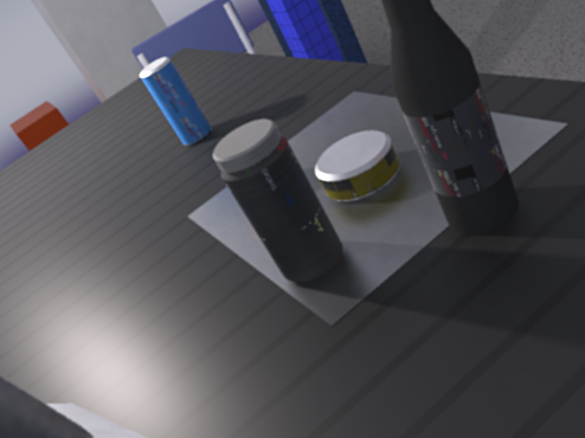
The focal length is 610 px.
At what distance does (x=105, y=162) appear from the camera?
44.25 inches

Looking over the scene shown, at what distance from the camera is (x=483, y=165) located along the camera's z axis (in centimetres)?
46.6

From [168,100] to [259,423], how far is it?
24.28 inches

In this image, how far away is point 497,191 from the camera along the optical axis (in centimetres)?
48.1

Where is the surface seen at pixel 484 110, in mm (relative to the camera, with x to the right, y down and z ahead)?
(142, -80, 455)

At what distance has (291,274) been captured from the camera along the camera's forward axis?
54.6 cm

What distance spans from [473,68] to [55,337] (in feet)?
1.734

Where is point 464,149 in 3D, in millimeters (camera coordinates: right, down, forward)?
(128, -51, 457)

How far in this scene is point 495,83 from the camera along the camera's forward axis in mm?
689

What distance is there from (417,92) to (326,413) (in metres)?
0.235

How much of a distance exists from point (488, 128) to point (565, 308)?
5.60 inches

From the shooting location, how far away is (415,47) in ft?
1.398

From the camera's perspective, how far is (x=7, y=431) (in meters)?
0.242

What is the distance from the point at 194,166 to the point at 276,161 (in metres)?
0.439

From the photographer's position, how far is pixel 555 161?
0.531 m

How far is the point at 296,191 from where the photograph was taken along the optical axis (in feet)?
1.661

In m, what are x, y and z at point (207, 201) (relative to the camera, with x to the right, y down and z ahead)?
(-0.109, -0.022, 0.786)
